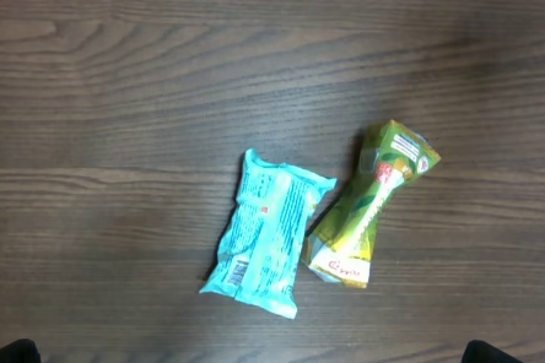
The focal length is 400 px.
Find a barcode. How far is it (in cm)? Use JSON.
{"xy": [237, 275], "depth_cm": 33.0}
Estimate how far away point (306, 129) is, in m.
0.352
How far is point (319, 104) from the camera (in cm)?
35.2
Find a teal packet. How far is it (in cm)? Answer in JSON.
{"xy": [281, 191], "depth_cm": 32.6}
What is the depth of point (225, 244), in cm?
33.6
